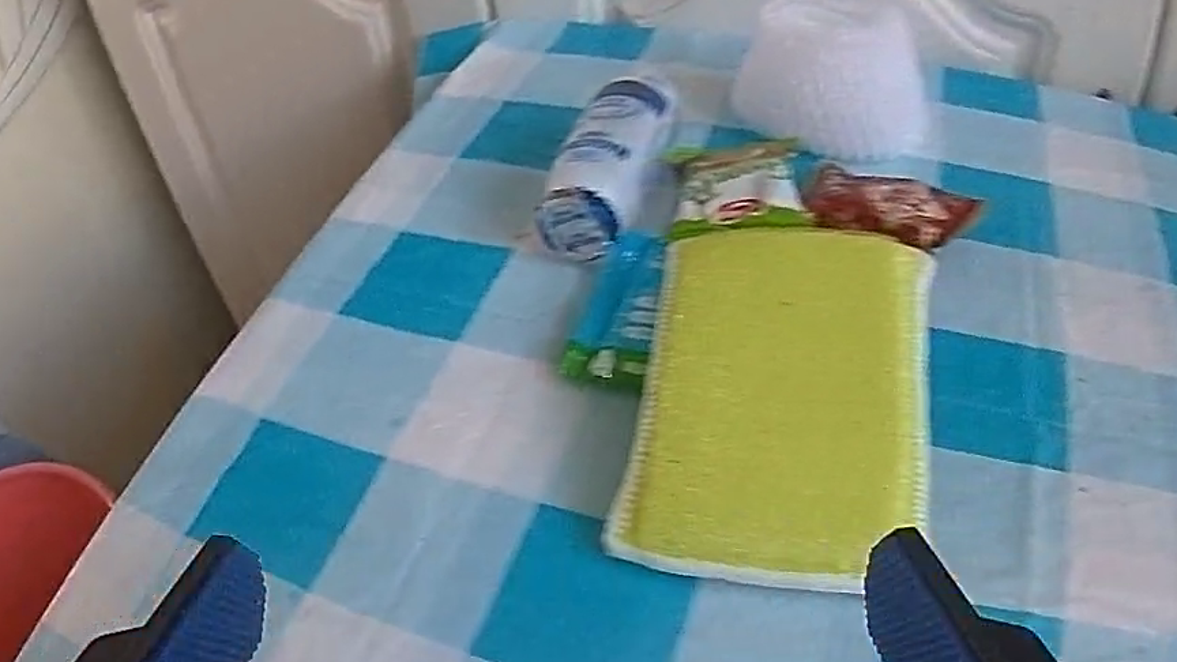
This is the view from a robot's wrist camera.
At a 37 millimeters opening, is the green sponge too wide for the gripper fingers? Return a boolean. True
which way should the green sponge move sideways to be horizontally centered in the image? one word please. Left
